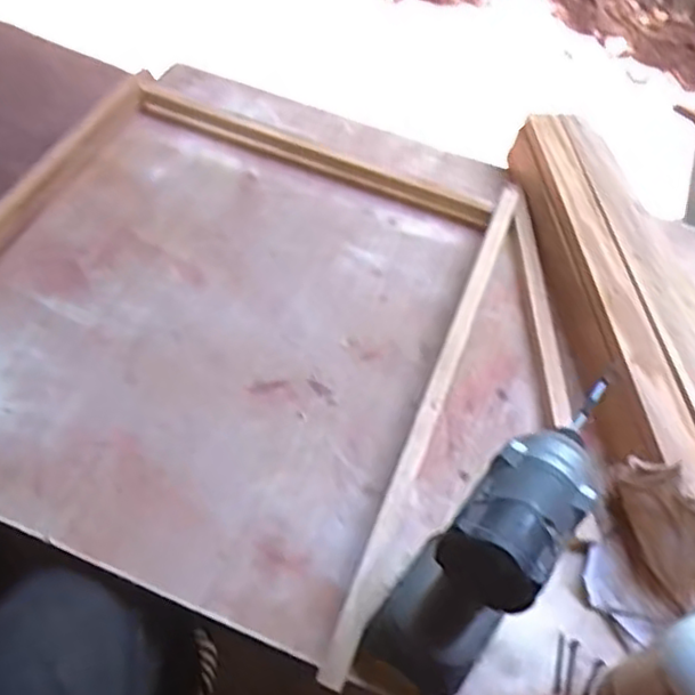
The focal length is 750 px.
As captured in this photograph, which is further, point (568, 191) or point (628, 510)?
point (568, 191)

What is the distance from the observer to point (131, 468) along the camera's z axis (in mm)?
649

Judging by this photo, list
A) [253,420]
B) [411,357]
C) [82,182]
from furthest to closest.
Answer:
[82,182]
[411,357]
[253,420]

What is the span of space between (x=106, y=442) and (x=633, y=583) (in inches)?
18.59

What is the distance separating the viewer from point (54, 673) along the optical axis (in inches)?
21.76

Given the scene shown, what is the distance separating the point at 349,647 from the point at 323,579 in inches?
2.98

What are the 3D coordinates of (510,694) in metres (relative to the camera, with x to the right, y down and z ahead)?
(0.125, 0.268, 0.581)

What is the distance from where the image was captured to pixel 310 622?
57.5 centimetres

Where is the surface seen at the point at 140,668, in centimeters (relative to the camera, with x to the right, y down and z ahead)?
(-17.3, 26.8, 60.9)

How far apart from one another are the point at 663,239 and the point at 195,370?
553mm

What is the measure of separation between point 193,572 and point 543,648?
0.949ft

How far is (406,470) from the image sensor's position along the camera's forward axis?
0.649m

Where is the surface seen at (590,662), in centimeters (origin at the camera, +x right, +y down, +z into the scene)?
(19.3, 25.2, 60.7)

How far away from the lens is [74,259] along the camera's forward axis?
778 millimetres

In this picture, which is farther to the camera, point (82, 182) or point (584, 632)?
point (82, 182)

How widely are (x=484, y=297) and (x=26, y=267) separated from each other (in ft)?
1.627

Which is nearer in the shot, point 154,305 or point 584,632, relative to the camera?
point 584,632

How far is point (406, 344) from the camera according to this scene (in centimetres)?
79.2

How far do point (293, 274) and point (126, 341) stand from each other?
202mm

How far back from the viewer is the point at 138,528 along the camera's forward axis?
617 mm

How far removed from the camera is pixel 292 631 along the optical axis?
57.6 cm

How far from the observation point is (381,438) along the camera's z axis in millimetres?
722

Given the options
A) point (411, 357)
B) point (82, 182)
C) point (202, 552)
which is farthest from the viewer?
point (82, 182)
